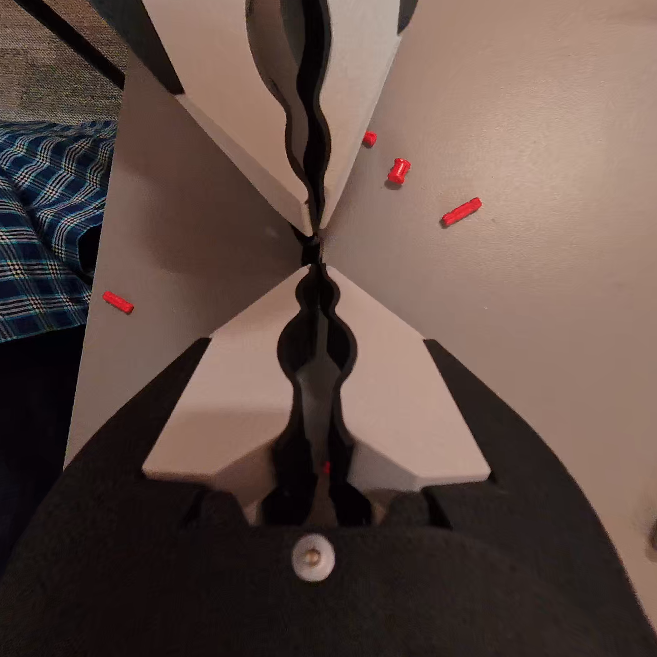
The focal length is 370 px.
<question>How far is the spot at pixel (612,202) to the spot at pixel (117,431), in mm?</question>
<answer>178 mm</answer>
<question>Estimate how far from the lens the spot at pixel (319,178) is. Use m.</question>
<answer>0.111 m</answer>
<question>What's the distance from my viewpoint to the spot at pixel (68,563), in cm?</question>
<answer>5.3 cm</answer>
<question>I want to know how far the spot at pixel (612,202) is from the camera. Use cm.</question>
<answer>14.0 cm</answer>
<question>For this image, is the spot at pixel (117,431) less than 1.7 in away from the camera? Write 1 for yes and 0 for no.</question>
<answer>0</answer>
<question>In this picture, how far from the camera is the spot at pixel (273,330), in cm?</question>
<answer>9.7 cm</answer>
